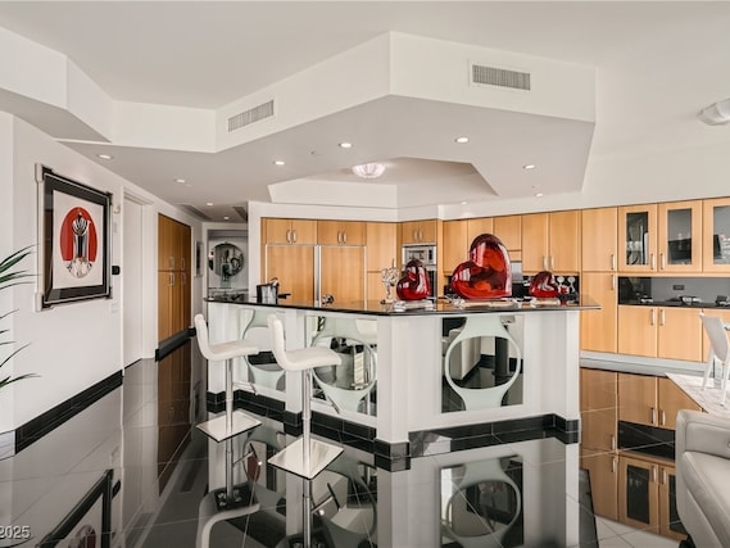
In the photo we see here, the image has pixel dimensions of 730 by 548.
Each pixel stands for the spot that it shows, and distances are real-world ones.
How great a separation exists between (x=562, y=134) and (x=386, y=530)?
3014 mm

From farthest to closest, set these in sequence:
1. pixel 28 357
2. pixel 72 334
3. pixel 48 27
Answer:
pixel 72 334 > pixel 28 357 > pixel 48 27

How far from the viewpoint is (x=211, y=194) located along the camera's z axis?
5609mm

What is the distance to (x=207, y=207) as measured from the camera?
6.86 metres

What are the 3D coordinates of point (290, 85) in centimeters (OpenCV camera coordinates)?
(-55, -139, 296)

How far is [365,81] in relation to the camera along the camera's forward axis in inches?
99.0

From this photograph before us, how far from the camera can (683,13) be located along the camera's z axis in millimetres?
2270

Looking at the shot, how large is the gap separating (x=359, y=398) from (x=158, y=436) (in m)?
1.56

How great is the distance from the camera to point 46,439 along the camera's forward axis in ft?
9.97

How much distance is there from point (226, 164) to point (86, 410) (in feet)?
8.57

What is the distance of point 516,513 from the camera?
6.92ft

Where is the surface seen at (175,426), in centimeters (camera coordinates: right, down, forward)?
(-154, 124, 328)

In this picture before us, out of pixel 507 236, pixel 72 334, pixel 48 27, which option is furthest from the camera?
pixel 507 236

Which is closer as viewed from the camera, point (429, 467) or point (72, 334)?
point (429, 467)

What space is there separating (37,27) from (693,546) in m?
4.43

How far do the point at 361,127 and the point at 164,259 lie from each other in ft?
15.6

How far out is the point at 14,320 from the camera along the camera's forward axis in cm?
295

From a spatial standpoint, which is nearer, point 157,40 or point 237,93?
point 157,40

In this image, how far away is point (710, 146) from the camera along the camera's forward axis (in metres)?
4.60

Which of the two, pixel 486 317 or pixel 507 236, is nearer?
pixel 486 317

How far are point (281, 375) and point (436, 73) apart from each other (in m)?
2.70

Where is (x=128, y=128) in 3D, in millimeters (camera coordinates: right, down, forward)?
(-1988, -1222, 3404)

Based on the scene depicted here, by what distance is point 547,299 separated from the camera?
3.33 metres
